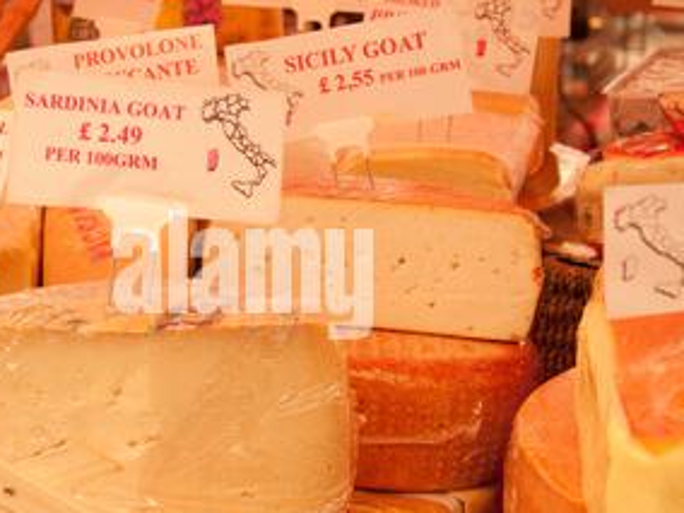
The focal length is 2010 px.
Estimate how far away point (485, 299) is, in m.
1.080
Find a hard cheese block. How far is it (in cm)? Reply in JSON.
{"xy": [157, 413], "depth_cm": 91.6}
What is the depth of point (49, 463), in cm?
92.8
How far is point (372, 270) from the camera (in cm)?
108.7
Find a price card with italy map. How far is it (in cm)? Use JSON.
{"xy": [148, 145], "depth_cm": 95.5}
